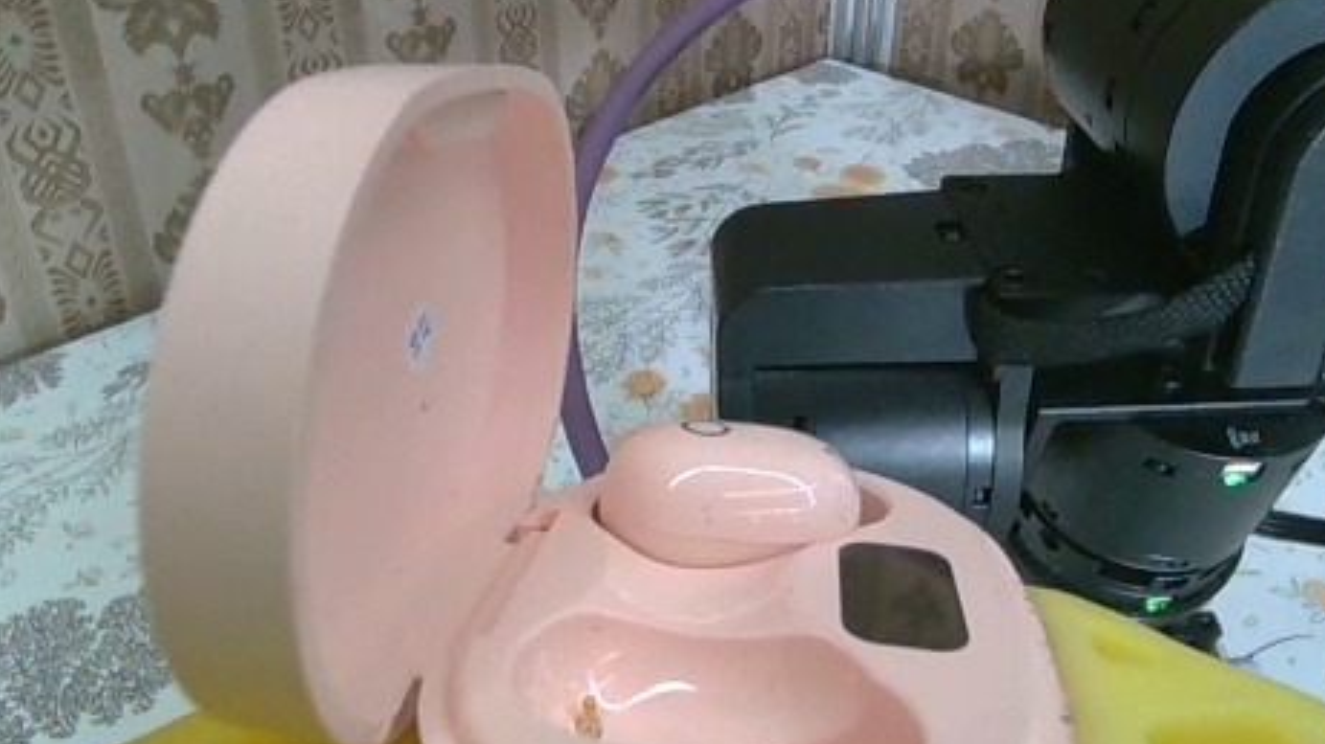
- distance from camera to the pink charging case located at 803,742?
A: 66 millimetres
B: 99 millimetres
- A
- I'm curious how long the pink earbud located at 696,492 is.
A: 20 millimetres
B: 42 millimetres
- A
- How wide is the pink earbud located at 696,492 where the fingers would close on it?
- 11 millimetres.
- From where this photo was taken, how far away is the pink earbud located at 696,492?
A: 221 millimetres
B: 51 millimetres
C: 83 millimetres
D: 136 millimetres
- C
